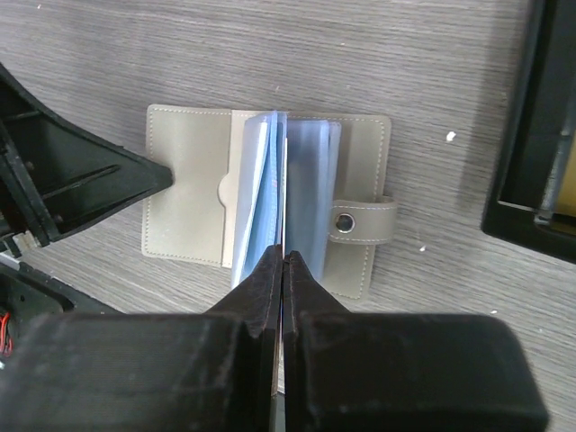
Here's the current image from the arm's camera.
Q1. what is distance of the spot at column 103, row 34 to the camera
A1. 9.9 inches

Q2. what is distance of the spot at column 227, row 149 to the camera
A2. 9.0 inches

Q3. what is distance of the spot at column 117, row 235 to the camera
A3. 10.8 inches

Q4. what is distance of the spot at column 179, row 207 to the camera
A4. 9.8 inches

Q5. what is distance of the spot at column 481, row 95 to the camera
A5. 6.9 inches

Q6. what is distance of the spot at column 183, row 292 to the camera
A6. 10.2 inches

